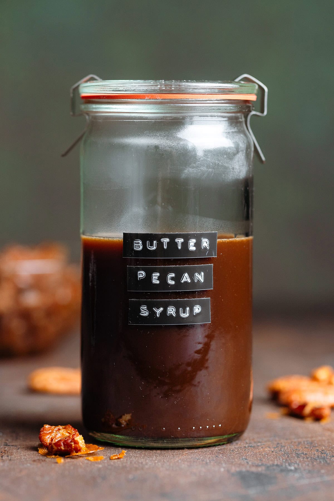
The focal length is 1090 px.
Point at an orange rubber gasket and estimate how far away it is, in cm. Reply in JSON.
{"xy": [171, 96], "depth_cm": 37.9}
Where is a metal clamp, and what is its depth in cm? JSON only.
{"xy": [254, 112], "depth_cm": 41.1}
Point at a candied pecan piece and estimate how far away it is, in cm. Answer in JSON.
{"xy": [56, 380], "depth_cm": 49.2}
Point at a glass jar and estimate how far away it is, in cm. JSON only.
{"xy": [167, 261], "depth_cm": 38.0}
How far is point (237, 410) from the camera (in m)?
0.397
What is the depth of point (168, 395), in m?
0.383
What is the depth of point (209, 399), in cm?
38.8
